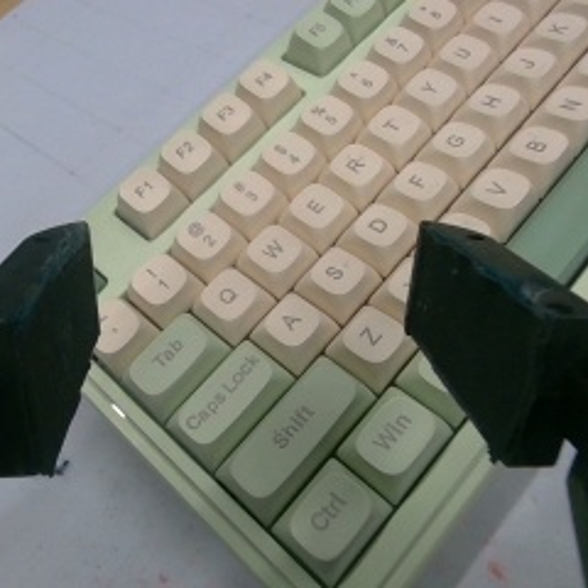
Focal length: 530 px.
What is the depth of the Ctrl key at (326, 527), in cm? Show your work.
True size ≈ 2.1 cm
Edge pixels: (302, 557), (364, 484)
Size in the image = √((364 - 302)² + (557 - 484)²) = 96 px
Depth = focal length × true size / size in the image = 530 × 2.1 / 96 = 11.6 cm
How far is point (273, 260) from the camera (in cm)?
15.1
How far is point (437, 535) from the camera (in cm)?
11.8
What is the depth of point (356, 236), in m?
0.15
